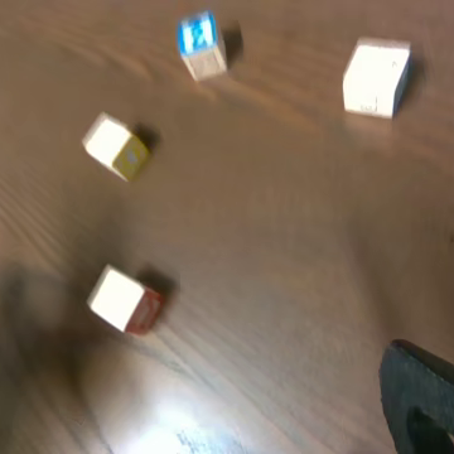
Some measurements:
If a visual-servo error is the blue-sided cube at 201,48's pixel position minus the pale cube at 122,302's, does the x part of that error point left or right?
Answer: right
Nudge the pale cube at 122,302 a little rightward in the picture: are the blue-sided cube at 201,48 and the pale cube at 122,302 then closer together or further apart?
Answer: closer together
